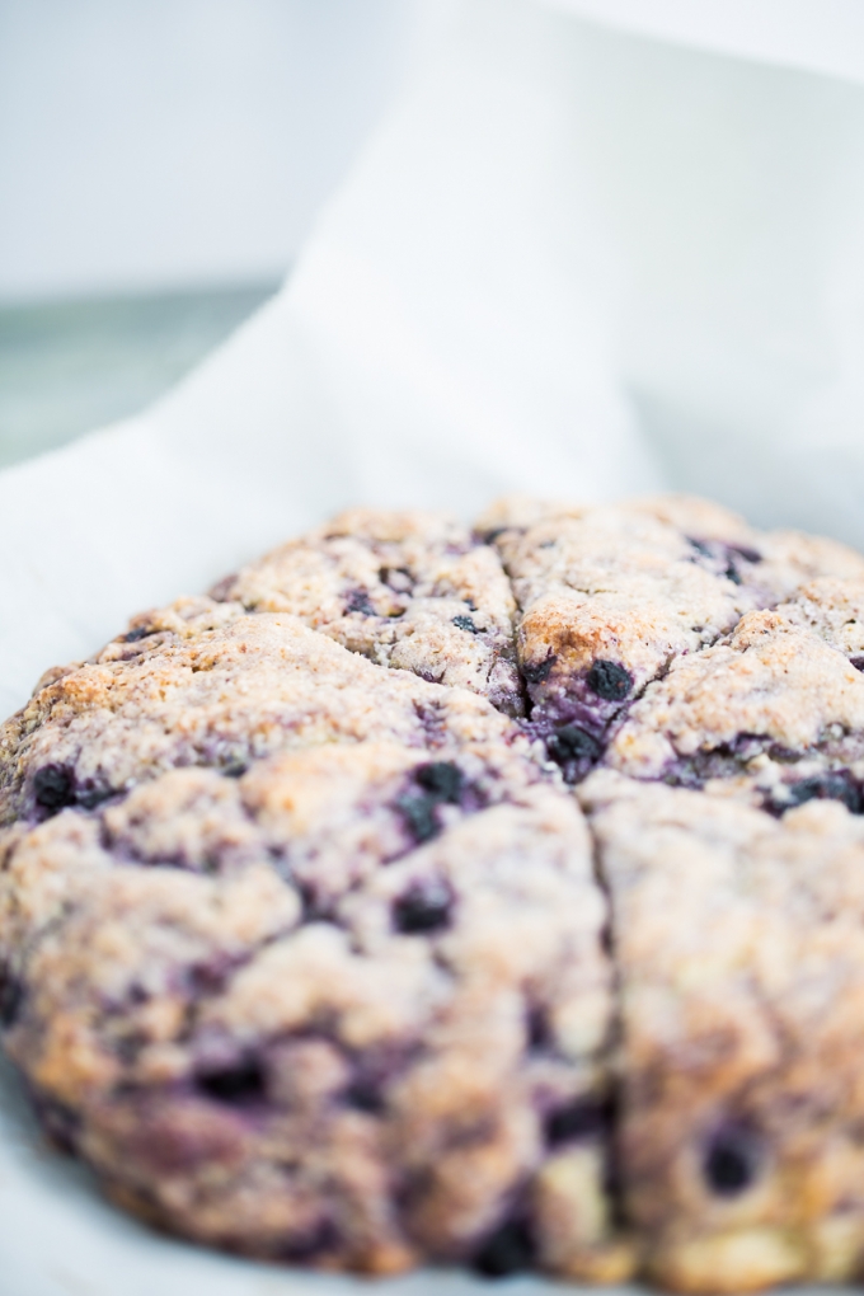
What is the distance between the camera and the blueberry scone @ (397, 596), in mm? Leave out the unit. 395
